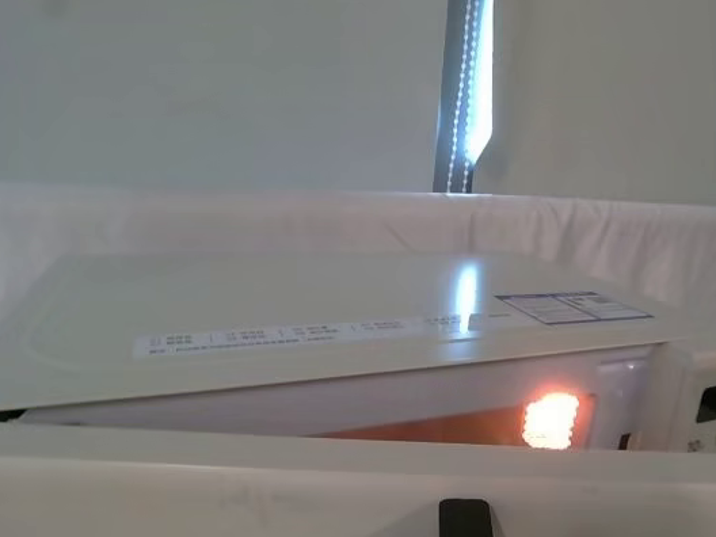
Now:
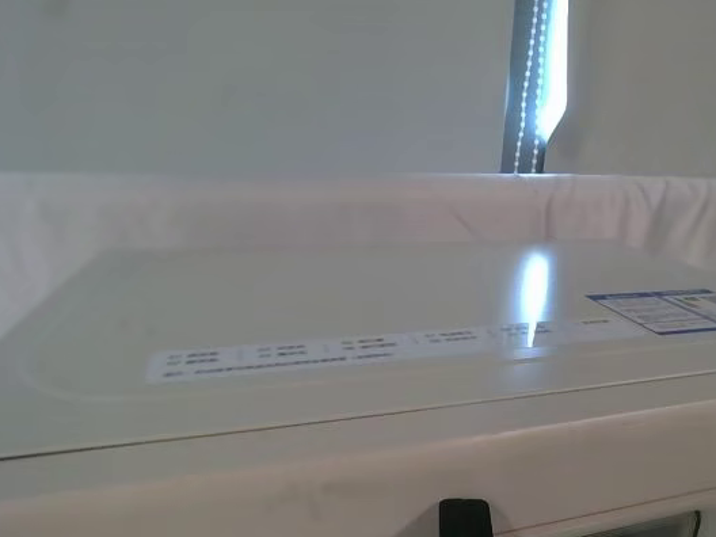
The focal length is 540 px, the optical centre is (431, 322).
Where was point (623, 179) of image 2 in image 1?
[537, 200]
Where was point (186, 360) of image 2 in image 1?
[166, 341]
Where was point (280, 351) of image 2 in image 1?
[243, 335]
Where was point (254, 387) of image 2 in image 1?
[223, 359]
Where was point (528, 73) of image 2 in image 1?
[459, 103]
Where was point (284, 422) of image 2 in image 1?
[249, 381]
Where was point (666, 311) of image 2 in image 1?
[555, 308]
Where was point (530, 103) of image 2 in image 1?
[461, 130]
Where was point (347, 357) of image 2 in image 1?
[299, 339]
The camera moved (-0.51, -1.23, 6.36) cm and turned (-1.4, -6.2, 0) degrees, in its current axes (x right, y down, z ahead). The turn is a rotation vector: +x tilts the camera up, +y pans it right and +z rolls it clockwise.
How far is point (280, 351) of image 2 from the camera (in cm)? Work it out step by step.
In image 1: (243, 335)
Lens distortion: small
Without the rotation = (243, 335) rotated by (1.4, 6.2, 0) degrees = (306, 322)
Disparity in y = 322 − 351 = -29 px
Pixels from centre = 322 − 322 = 0 px
Depth = (focal length × move down − pixels from centre × move ahead) / disparity = (540 × (-1.23) − 0 × 6.36) / (-29) = (-664.2 − 0) / (-29) = -664.2 / (-29) = 22.9 cm
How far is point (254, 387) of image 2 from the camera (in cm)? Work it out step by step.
In image 1: (223, 359)
Lens distortion: small
Without the rotation = (223, 359) rotated by (1.4, 6.2, 0) degrees = (288, 345)
Disparity in y = 345 − 387 = -42 px
Pixels from centre = 345 − 322 = 23 px
Depth = (focal length × move down − pixels from centre × move ahead) / disparity = (540 × (-1.23) − 23 × 6.36) / (-42) = (-664.2 − 146.28) / (-42) = -810.48 / (-42) = 19.3 cm
